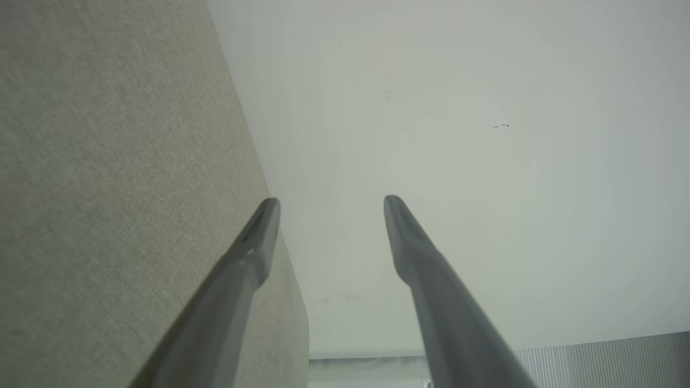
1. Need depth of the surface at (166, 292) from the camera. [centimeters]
Somewhere near 19.2 cm.
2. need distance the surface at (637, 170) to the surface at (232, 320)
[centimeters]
The distance is about 99.4 cm.
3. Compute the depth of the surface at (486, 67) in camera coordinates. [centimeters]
Its depth is about 52.5 cm.
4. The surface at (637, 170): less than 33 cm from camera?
no
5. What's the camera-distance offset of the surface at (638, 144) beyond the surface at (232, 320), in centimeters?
by 54.8 cm
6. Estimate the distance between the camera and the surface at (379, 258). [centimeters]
Looks like 83.6 cm.
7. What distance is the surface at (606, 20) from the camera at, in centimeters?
I'd estimate 47.2 cm.
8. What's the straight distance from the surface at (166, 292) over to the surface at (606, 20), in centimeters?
Around 79.9 cm, point to point.
